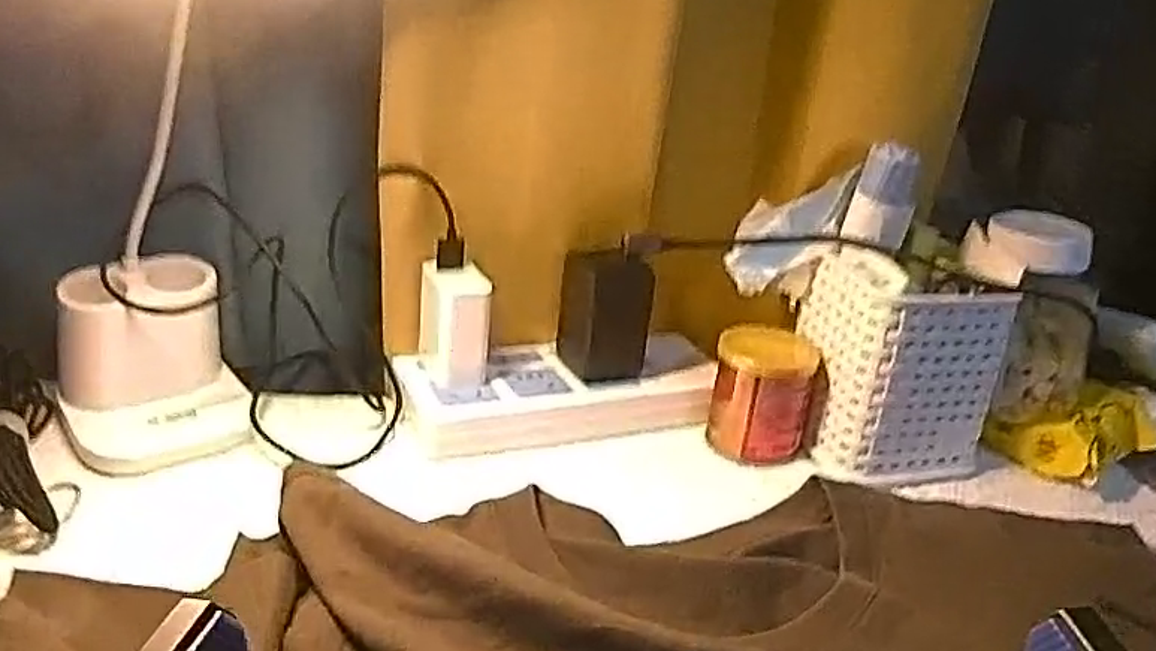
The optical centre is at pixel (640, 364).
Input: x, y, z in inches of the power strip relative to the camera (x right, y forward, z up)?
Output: (-1.7, 19.5, -1.0)
